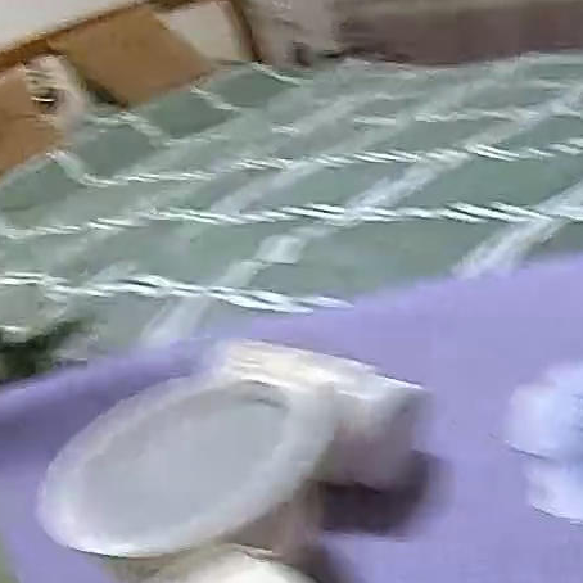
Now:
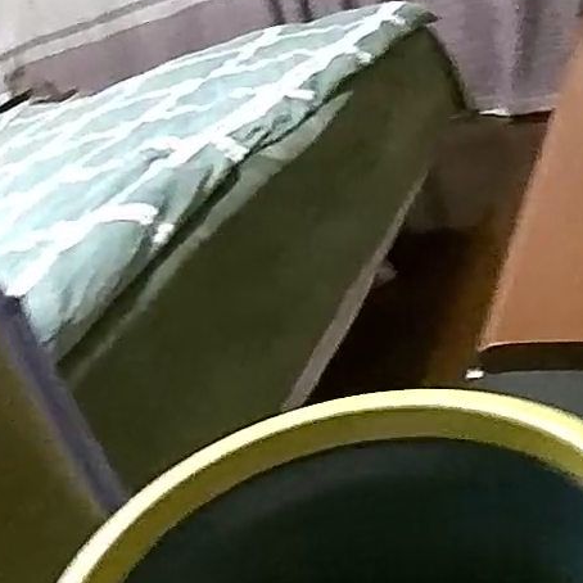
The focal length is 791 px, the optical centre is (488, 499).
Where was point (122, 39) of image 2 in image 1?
[467, 17]
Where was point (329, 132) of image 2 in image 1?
out of view
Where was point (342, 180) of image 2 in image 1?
out of view
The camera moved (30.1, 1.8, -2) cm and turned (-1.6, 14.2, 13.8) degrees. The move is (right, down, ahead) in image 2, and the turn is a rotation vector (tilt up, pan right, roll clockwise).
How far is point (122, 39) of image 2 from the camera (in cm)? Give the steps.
Match in image 1: (467, 17)
Lens distortion: too large to triangulate
Depth ~ 261.8 cm
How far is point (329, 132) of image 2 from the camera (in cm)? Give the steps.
Match in image 1: out of view, so can't triangulate
Depth ~ 130.8 cm
